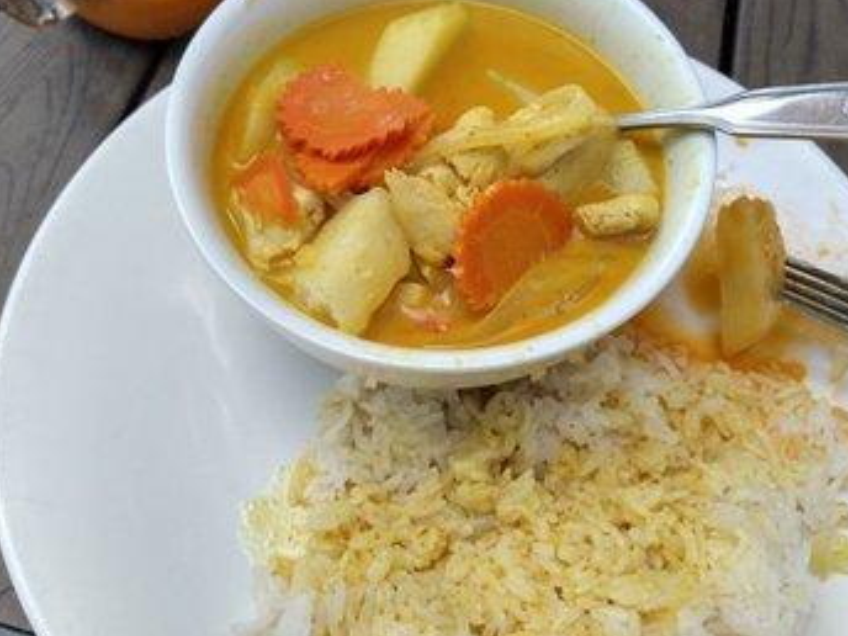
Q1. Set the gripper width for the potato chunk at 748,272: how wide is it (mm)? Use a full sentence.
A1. The width across the potato chunk at 748,272 works out to 18 mm.

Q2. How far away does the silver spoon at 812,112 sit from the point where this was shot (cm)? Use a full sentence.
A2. Relative to the camera, the silver spoon at 812,112 sits at a depth of 45.3 cm.

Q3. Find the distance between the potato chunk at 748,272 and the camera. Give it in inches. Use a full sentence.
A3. The distance from the camera to the potato chunk at 748,272 is 18.5 in.

